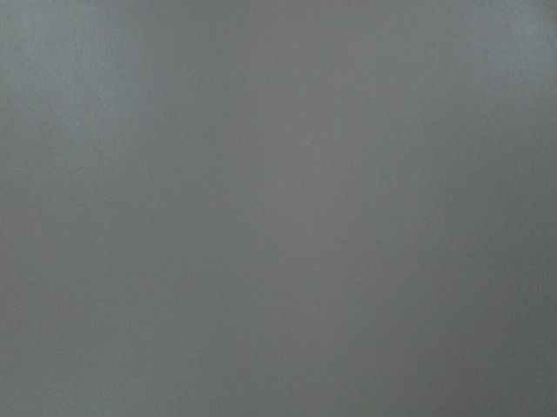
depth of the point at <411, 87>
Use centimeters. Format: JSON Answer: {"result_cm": 30.9}
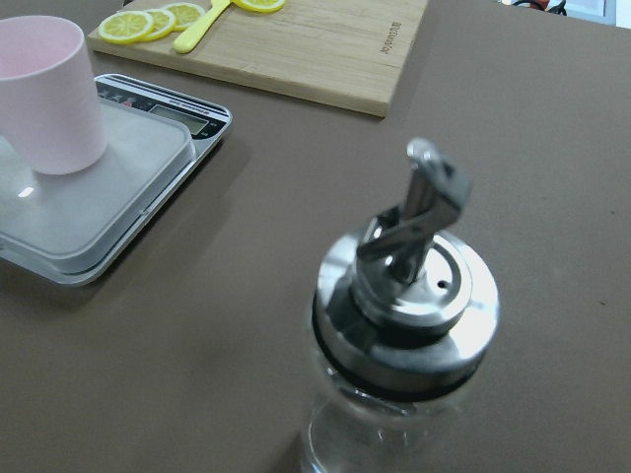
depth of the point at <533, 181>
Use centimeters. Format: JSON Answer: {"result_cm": 39.2}
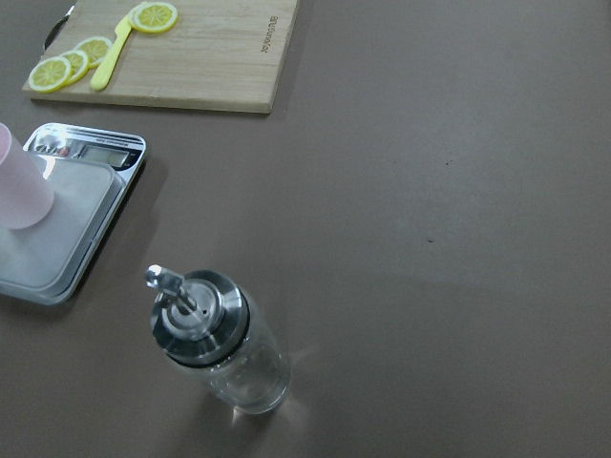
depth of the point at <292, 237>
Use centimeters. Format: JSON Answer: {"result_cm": 44.1}
